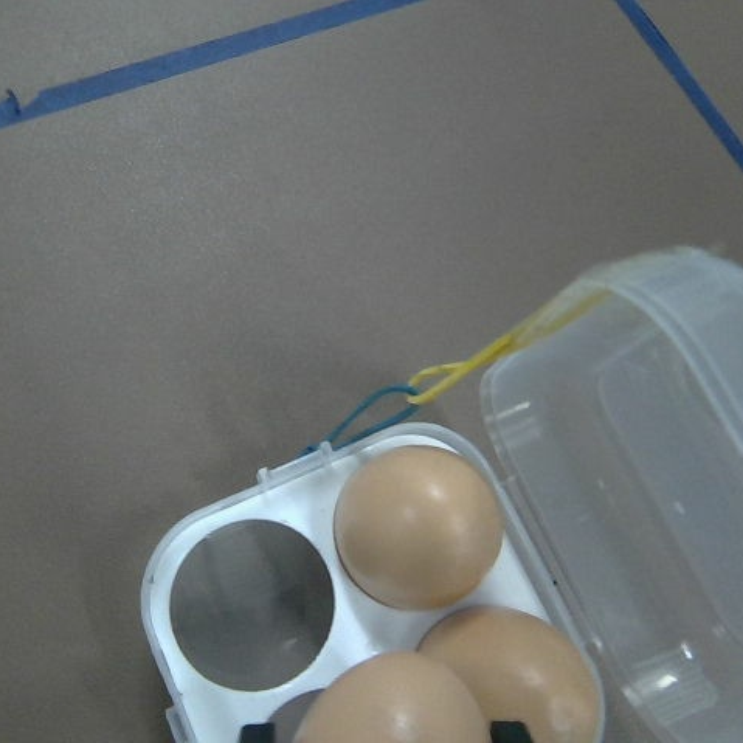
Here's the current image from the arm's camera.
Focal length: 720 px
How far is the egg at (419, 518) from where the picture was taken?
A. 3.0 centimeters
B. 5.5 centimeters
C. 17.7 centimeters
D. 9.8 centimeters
C.
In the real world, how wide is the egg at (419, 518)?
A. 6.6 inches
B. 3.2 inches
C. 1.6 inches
C.
